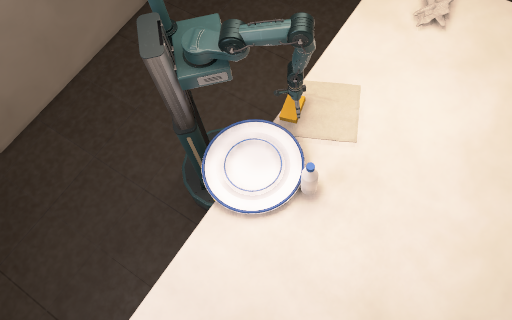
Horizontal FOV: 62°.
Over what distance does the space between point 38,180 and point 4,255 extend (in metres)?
0.51

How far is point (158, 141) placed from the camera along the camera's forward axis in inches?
114.82

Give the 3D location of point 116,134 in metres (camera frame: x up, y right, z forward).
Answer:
(0.178, -0.973, 2.968)

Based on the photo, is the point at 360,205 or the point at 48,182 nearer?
the point at 360,205

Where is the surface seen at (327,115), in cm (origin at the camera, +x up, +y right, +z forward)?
(19.7, 31.7, 188.8)

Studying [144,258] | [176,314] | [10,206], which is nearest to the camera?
[176,314]

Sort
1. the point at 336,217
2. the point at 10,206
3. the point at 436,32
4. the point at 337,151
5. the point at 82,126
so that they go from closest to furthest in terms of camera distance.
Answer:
the point at 336,217, the point at 337,151, the point at 436,32, the point at 10,206, the point at 82,126

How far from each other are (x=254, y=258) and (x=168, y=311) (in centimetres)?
37.6

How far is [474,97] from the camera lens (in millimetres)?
1870

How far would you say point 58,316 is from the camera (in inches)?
97.54

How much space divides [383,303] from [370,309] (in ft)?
0.17

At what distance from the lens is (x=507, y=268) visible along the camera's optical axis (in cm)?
156.1

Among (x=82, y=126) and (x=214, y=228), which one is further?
(x=82, y=126)

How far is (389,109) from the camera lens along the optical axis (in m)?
1.88

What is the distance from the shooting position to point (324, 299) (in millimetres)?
1568

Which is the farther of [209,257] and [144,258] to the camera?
[144,258]

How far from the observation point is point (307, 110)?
1.91m

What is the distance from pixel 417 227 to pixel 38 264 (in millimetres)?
2223

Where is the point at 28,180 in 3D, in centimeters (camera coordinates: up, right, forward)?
(-13.8, -153.5, 287.1)

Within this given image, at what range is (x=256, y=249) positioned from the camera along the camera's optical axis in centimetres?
166.6

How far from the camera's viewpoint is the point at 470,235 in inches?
63.86

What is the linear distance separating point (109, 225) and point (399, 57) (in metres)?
1.96

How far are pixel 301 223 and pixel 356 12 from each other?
112.6cm
